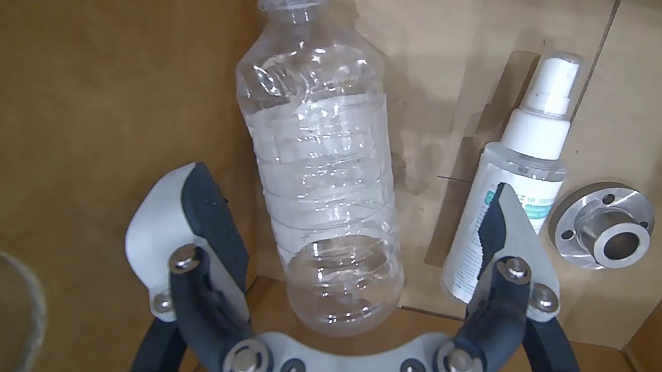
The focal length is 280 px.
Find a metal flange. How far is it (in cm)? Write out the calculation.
Position in the image: (602, 225)
Opposite edges: (549, 225), (653, 225)
Apparent size = 653 − 549 = 104 px
Physical size ≈ 5.9 cm
Distance from the camera = focal length × physical size ÷ apparent size = 280 × 5.9 ÷ 104 = 15.9 cm
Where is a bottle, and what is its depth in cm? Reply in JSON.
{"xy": [525, 156], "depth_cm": 13.7}
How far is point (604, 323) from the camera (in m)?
0.194
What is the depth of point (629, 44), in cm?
13.2
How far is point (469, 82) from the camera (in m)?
0.150
